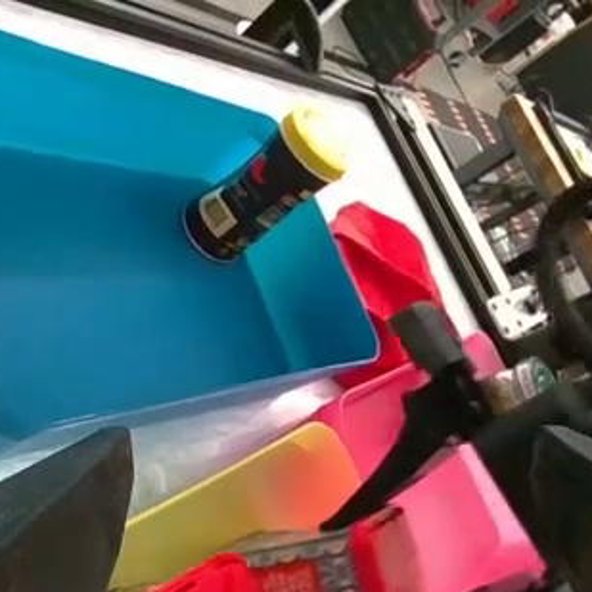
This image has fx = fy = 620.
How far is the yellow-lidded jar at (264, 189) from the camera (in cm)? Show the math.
Real size ≈ 3.9 cm
Opposite edges: (245, 165), (285, 217)
Size in the image = sqrt((285 - 245)^2 + (217 - 165)^2) = 66 px
Depth = focal length * real size / size in the image = 620 * 3.9 / 66 = 36.6 cm
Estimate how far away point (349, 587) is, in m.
0.245
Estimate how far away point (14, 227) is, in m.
0.322
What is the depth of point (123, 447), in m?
0.102
